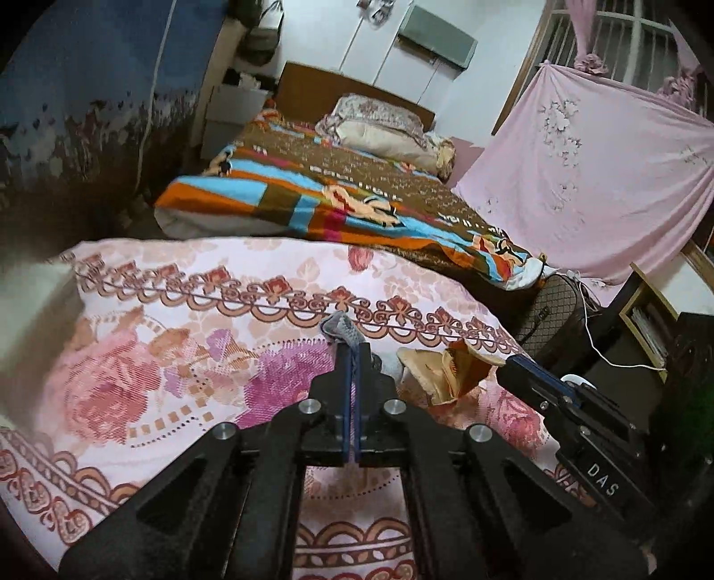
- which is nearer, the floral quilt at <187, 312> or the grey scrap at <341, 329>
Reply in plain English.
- Comparing the floral quilt at <187, 312> and the grey scrap at <341, 329>, the smaller distance from the camera belongs to the grey scrap.
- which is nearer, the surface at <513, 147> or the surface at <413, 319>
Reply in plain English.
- Comparing the surface at <513, 147> and the surface at <413, 319>, the smaller distance from the camera belongs to the surface at <413, 319>.
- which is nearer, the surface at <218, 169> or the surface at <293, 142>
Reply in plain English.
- Comparing the surface at <218, 169> and the surface at <293, 142>, the smaller distance from the camera belongs to the surface at <218, 169>.
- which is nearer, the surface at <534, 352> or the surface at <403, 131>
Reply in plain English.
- Comparing the surface at <534, 352> and the surface at <403, 131>, the smaller distance from the camera belongs to the surface at <534, 352>.
